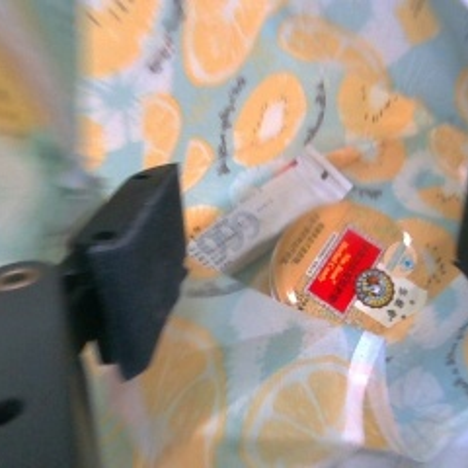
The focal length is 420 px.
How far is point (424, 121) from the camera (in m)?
0.25
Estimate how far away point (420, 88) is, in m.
0.24
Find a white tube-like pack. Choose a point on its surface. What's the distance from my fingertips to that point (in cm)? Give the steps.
Where the fingertips would meet: at (315, 215), depth ≈ 10.8 cm
White tube-like pack: at (268, 215), depth ≈ 21.0 cm
Ahead = object depth - fingertip depth = 21.0 - 10.8 = 10.2 cm
Right of the fingertips ≈ -1.9 cm
Down from the fingertips ≈ -0.5 cm
Straight-line distance = √(ahead² + right² + down²) = √(10.2² + (-1.9)² + (-0.5)²) = 10.4 cm
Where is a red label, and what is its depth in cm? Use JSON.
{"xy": [342, 268], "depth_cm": 19.8}
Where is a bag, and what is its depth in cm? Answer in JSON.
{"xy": [273, 108], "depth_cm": 21.5}
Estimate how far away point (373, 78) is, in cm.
22.8
